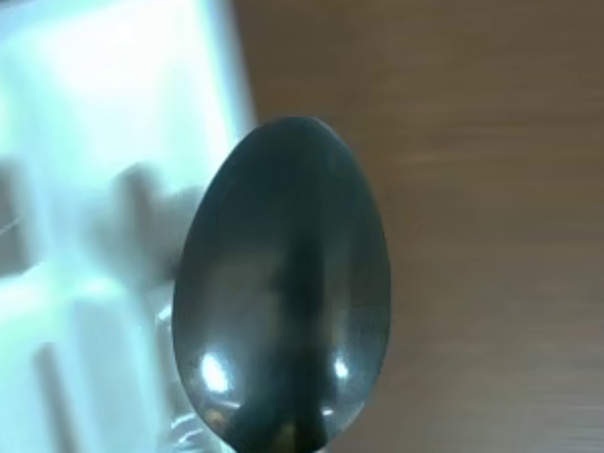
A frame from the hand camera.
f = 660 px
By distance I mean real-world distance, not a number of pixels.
The direct distance between the point at (29, 125) and the point at (466, 65) works out to 19.8 centimetres.
Measured point to point, the point at (542, 67) and the point at (421, 313) are 11.9 centimetres apart.
The point at (466, 65) appears at a camera distance of 29.4 centimetres.
The range from the camera to the point at (421, 313) is 29.8 centimetres.
A straight line from the point at (536, 21) to the point at (526, 292) would be 11.8 centimetres long.
The point at (542, 67) is at a depth of 29.1 centimetres.
From where the picture was taken, the point at (536, 21) is about 29.1 centimetres away.
